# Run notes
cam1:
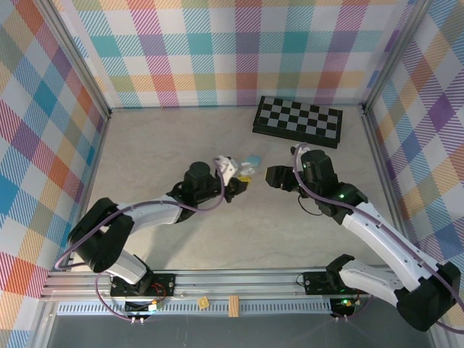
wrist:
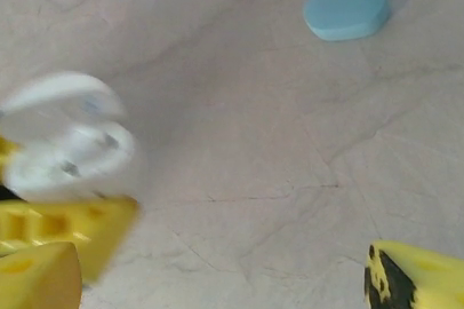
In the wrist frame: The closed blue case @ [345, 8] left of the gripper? No.
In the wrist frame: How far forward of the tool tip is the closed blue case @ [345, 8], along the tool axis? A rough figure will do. 0.25 meters.
